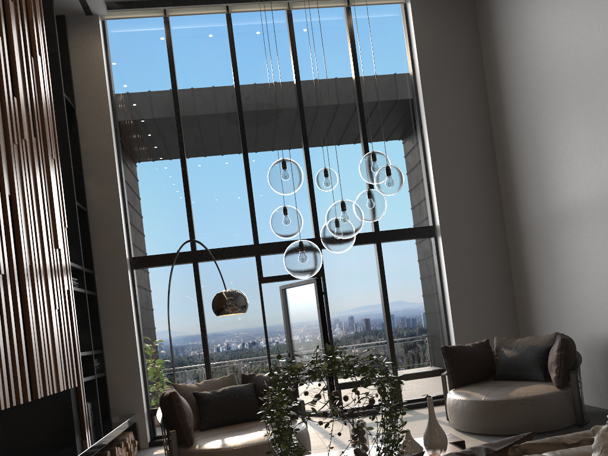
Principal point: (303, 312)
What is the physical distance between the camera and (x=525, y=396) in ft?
16.6

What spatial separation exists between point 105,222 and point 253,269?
6.62 ft

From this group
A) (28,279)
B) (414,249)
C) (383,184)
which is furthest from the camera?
(414,249)

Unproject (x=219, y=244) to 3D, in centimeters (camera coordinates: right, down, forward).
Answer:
(-117, -95, 721)

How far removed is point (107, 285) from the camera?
677cm

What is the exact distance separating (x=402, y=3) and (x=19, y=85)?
550cm

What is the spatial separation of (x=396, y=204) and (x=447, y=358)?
260 centimetres

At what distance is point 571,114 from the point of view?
18.7 ft

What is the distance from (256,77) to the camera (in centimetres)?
736

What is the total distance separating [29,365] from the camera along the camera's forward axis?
13.4 ft

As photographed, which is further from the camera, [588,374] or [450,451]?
[588,374]

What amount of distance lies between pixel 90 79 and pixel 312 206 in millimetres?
3359

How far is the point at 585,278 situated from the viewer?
5.81m

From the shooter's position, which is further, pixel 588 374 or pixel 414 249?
pixel 414 249

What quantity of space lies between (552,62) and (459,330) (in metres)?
3.43

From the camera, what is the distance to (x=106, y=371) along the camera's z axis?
22.1 feet

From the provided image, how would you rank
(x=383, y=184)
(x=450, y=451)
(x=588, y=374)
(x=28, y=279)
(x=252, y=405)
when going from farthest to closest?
(x=588, y=374) → (x=252, y=405) → (x=28, y=279) → (x=450, y=451) → (x=383, y=184)

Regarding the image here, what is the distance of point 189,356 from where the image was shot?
7.11 metres

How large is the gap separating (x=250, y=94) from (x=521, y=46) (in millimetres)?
3575

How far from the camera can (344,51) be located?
751 centimetres

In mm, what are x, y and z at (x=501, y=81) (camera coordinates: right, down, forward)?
(2669, -3130, 7025)

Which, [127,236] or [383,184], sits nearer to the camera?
[383,184]

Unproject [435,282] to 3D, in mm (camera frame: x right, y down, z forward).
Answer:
(1904, -430, 7524)
